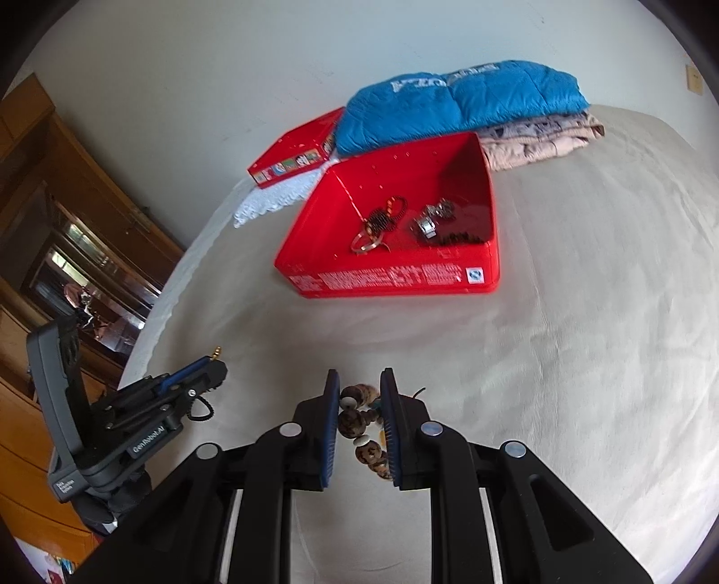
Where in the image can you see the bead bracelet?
(360,422)

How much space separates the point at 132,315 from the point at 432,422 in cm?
484.6

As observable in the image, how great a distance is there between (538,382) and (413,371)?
0.373 ft

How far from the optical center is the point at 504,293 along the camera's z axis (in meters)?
0.243

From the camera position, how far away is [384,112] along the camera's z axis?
404mm

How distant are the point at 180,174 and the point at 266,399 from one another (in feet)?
3.935

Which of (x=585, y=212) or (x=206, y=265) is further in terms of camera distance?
(x=206, y=265)

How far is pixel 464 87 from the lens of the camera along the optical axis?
0.321 m

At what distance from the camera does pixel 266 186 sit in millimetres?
639

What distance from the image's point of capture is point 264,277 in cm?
43.7

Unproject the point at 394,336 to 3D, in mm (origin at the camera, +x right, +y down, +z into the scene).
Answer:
(35, 30, 274)

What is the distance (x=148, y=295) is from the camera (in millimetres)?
2764

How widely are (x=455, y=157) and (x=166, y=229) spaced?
5.590 feet

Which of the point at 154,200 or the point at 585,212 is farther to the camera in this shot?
the point at 154,200

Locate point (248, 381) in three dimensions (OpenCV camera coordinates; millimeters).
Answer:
(-142, 97, 325)

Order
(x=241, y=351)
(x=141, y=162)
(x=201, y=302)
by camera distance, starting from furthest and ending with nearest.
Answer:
(x=141, y=162) → (x=201, y=302) → (x=241, y=351)

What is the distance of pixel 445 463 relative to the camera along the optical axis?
6.1 cm

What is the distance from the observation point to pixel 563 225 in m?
0.246
